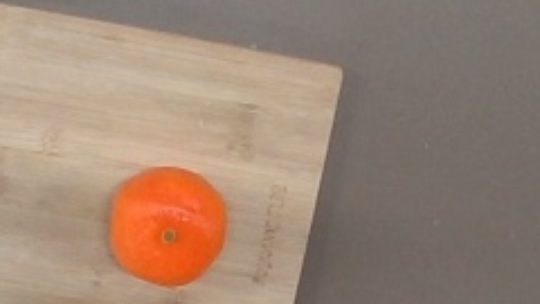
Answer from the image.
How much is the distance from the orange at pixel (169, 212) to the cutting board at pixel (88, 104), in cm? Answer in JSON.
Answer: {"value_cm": 9.7}
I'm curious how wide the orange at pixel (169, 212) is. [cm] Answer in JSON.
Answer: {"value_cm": 7.1}
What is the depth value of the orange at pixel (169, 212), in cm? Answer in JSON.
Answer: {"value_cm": 52.7}
